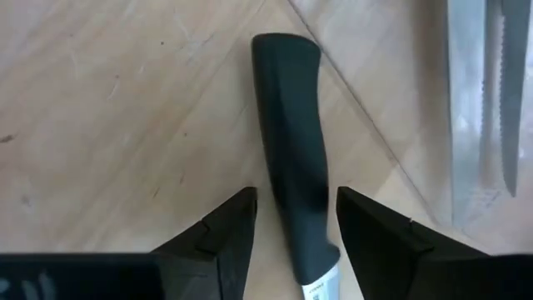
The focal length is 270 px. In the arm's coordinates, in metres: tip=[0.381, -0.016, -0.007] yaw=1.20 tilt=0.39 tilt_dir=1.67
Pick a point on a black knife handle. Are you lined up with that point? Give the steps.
Black knife handle: pixel (286, 150)
Where the gripper would land: (293, 196)
Offset right in the picture ≈ -0.007 m
Offset up in the picture ≈ 0.021 m
Picture right, in the arm's axes = (cos(yaw), sin(yaw)) = (cos(1.20), sin(1.20)) = (0.362, 0.932)
Picture up, in the arm's axes = (-sin(yaw), cos(yaw)) = (-0.932, 0.362)
Move = offset right × picture right + offset up × picture up = -0.007 × (0.362, 0.932) + 0.021 × (-0.932, 0.362) = (-0.022, 0.001) m
New position = tip + move = (0.381, -0.016) + (-0.022, 0.001) = (0.359, -0.015) m
Length of the move = √((-0.022)² + 0.001²) = 0.022 m
Lined up (within 0.02 m)? 0.022 ≥ 0.02, so no
